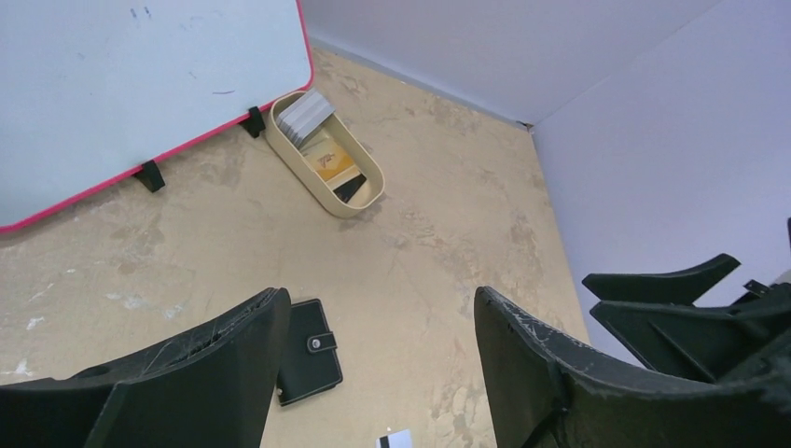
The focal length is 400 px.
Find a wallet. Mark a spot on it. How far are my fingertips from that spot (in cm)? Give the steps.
Where the fingertips would meet: pixel (380, 296), depth ≈ 14.8 cm
Wallet: pixel (309, 375), depth ≈ 45.4 cm
Forward = object depth − fingertip depth = 45.4 − 14.8 = 30.6 cm
Right of the fingertips ≈ -9.7 cm
Down from the fingertips ≈ 14.3 cm
Distance = √(forward² + right² + down²) = √(30.6² + (-9.7)² + 14.3²) = 35.1 cm
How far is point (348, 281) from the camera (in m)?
0.550
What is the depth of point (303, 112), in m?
0.535
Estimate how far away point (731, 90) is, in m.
0.707
